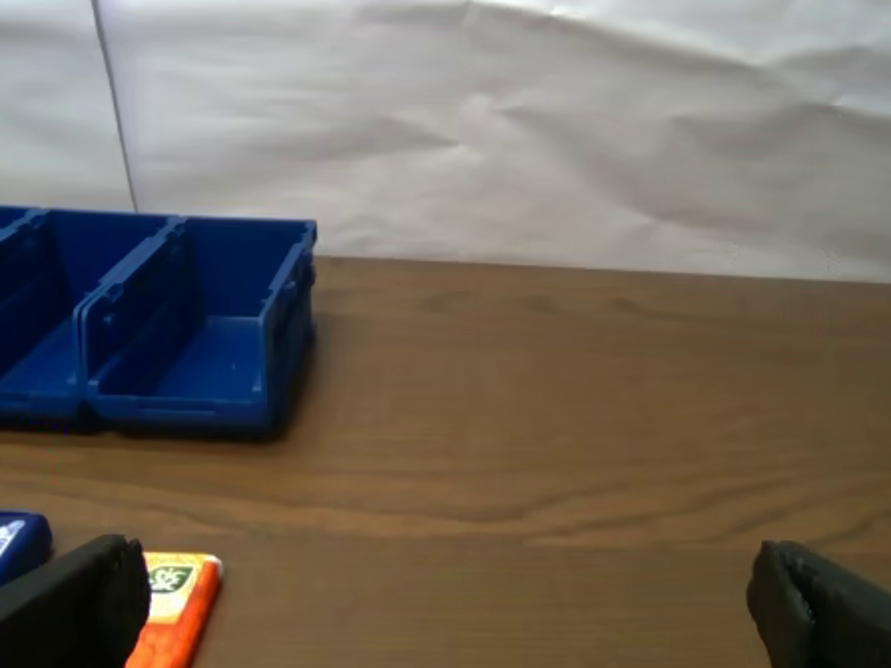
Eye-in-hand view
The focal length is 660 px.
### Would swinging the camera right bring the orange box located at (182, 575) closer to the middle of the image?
No.

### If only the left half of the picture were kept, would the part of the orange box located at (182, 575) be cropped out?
No.

